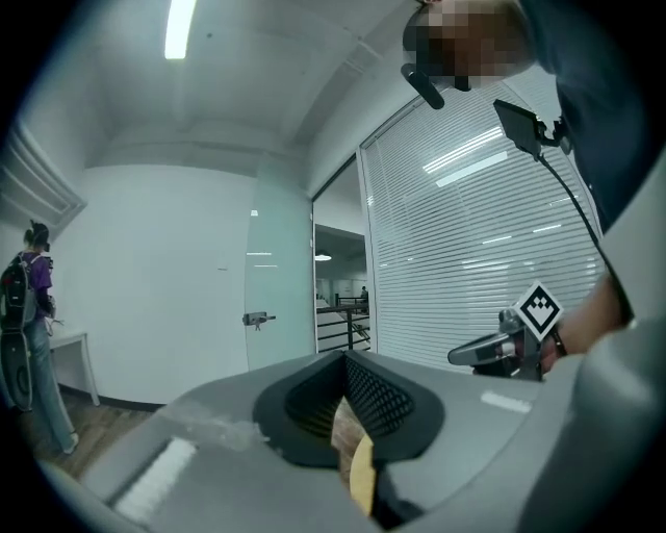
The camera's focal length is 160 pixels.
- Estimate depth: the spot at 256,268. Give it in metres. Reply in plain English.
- The spot at 256,268 lies at roughly 0.979 m from the camera.
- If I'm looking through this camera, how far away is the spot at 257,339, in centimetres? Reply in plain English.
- Relative to the camera, the spot at 257,339 sits at a depth of 90.4 cm.
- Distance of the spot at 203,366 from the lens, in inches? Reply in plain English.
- The spot at 203,366 has a depth from the camera of 40.8 in.
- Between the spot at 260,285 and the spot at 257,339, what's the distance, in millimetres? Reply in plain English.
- The Euclidean distance from the spot at 260,285 to the spot at 257,339 measures 358 mm.
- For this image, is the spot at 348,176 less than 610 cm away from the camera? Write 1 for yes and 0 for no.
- 1
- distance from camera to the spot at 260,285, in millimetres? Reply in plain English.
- Measured from the camera, the spot at 260,285 is 999 mm away.
